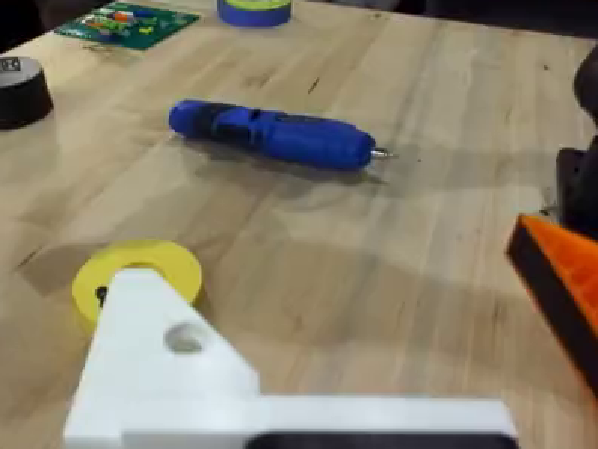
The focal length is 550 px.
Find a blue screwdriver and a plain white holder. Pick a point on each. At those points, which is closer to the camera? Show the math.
Blue screwdriver: at (275, 135), depth: about 52.2 cm
Plain white holder: at (162, 366), depth: about 12.3 cm
Compare the depths: 12.3 < 52.2
Answer: plain white holder
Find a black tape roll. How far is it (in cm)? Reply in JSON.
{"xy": [8, 89], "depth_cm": 57.2}
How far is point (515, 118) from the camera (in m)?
0.626
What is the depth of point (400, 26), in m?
0.880
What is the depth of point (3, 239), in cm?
44.5
